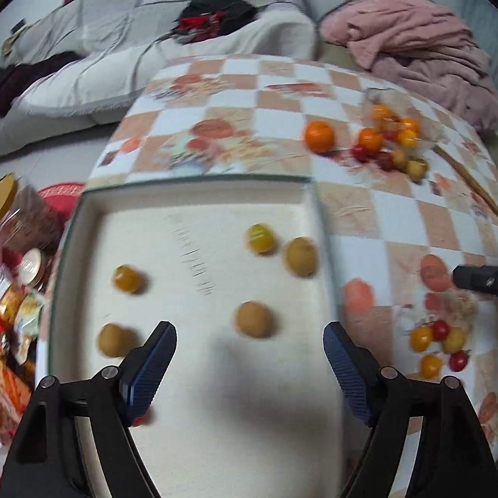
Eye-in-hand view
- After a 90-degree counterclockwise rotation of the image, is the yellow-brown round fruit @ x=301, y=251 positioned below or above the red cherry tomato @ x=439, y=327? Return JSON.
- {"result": "below"}
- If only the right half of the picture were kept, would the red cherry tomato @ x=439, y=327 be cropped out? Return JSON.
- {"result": "no"}
